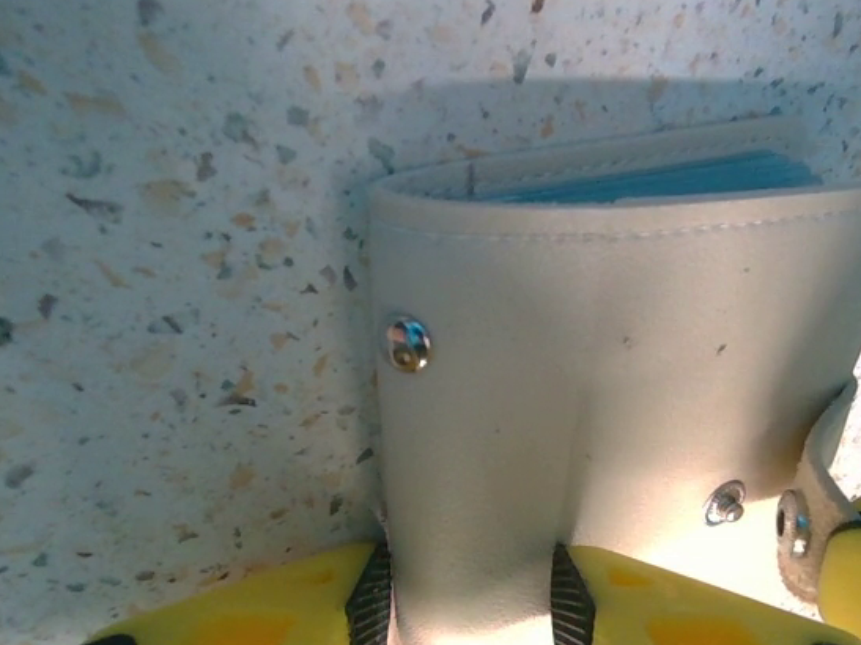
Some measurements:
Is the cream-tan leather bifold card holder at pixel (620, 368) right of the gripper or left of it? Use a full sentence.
In the photo, the cream-tan leather bifold card holder at pixel (620, 368) is found to the right of the gripper.
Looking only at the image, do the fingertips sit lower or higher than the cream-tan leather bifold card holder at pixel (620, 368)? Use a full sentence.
In the image, the fingertips appear lower than the cream-tan leather bifold card holder at pixel (620, 368).
